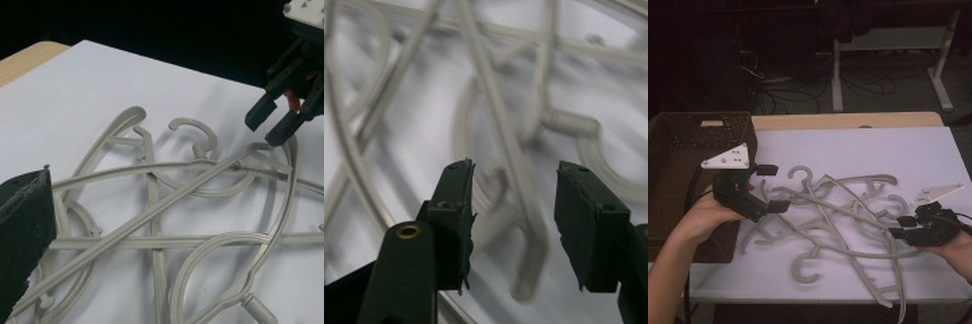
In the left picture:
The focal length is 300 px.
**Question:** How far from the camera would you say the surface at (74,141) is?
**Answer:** 0.390m.

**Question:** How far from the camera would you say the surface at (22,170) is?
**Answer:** 0.345m.

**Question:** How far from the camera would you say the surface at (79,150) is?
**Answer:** 0.378m.

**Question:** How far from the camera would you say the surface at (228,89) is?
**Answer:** 0.519m.

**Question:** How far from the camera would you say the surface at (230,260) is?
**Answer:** 0.285m.

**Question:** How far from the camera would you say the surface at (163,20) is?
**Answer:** 0.920m.

